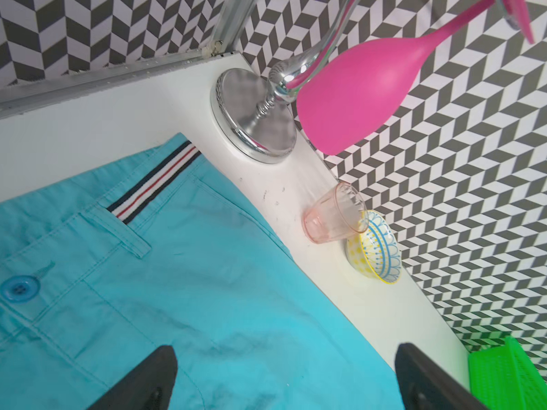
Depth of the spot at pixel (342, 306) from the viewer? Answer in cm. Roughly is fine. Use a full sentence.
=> Seen from the camera, the spot at pixel (342, 306) lies at a depth of 39 cm.
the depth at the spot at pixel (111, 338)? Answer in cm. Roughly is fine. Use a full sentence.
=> Seen from the camera, the spot at pixel (111, 338) lies at a depth of 18 cm.
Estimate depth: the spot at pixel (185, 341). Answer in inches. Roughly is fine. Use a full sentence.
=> The depth of the spot at pixel (185, 341) is 8 in.
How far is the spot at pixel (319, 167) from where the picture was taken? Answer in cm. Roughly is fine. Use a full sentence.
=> In camera coordinates, the spot at pixel (319, 167) has a depth of 50 cm.
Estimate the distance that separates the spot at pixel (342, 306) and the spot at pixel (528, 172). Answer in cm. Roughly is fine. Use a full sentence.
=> The spot at pixel (342, 306) and the spot at pixel (528, 172) are 35 cm apart.
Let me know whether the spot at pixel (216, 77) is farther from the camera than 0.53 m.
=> no
